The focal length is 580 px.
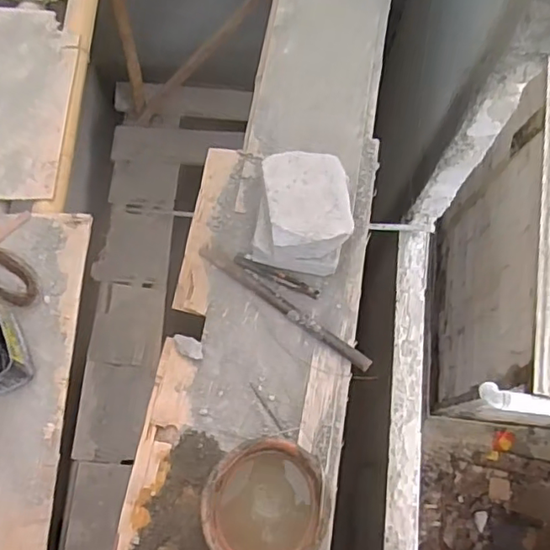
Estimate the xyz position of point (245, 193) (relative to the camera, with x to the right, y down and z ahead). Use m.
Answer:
(-0.073, -0.201, 1.411)

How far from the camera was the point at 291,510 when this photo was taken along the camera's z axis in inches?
42.46

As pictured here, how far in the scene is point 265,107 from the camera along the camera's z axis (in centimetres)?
148.5

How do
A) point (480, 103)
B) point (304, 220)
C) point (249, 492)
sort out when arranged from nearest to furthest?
point (249, 492)
point (304, 220)
point (480, 103)

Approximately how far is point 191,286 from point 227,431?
34.0cm

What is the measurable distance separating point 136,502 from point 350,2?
135.5cm

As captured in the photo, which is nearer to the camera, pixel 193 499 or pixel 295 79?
pixel 193 499

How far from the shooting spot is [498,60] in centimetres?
154.3

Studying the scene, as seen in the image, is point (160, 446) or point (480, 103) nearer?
point (160, 446)

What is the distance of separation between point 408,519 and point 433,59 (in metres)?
1.811

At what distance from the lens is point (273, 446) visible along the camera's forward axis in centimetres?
110.3

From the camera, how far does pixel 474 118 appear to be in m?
1.728

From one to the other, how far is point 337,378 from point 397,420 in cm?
110.1

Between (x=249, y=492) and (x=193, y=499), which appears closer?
(x=249, y=492)

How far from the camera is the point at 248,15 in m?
2.463

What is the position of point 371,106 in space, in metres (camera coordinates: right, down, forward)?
(0.253, -0.443, 1.512)

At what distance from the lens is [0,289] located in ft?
4.202

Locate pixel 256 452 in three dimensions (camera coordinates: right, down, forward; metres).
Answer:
(-0.034, 0.338, 1.098)

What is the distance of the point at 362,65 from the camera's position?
1538 mm

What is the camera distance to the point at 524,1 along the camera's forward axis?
1.390m

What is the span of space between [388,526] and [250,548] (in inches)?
51.40

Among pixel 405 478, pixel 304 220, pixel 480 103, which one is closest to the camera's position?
pixel 304 220

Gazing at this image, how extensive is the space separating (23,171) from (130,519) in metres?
0.854
